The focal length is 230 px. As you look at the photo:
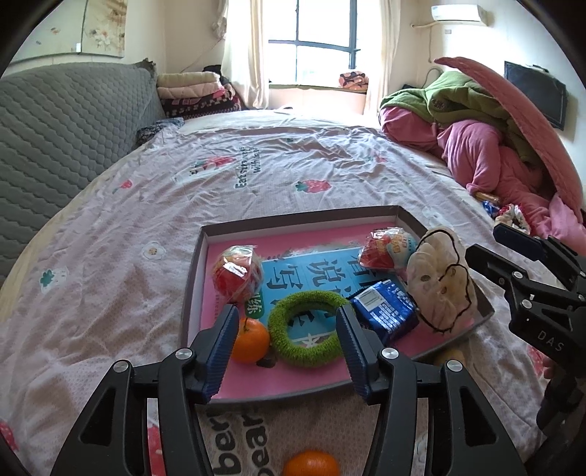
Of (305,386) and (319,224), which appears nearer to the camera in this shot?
(305,386)

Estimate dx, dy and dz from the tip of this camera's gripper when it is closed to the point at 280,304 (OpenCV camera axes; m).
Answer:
(-0.008, 0.013, 0.069)

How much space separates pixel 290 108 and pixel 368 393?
2.528 metres

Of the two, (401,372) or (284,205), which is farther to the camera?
(284,205)

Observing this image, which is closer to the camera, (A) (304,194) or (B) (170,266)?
(B) (170,266)

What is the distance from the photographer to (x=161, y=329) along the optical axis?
0.197 meters

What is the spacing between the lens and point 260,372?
169 mm

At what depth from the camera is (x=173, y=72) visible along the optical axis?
160.4 cm

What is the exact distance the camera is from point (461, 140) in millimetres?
495

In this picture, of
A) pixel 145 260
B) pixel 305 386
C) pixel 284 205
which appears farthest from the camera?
pixel 284 205

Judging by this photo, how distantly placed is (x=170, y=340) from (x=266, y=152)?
53.1cm

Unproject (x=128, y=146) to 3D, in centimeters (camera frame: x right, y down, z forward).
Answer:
(-80.4, -52.3, 82.1)

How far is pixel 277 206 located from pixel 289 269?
0.501 feet

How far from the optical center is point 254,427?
0.429 feet

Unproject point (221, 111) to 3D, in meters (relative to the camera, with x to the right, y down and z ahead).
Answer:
(-0.547, -1.123, 1.502)

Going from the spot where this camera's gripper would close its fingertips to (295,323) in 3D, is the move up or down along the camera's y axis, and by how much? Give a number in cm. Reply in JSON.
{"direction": "down", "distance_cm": 3.4}

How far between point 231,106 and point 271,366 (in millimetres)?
1906

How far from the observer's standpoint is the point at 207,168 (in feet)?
1.621

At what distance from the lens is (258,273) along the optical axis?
0.715 ft

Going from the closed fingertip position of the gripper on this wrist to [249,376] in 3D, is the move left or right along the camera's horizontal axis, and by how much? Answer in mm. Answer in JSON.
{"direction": "left", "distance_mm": 33}

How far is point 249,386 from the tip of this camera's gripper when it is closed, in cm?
8.7

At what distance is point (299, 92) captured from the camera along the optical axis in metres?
2.277

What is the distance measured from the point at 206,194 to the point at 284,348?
0.338m

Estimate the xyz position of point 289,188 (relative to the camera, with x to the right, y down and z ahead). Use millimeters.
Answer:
(0, -122, 429)

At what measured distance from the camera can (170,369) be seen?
0.212ft

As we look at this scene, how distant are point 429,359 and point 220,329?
182mm

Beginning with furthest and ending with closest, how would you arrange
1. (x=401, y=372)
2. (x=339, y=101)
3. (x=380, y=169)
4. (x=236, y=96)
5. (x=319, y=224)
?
(x=339, y=101)
(x=236, y=96)
(x=380, y=169)
(x=319, y=224)
(x=401, y=372)
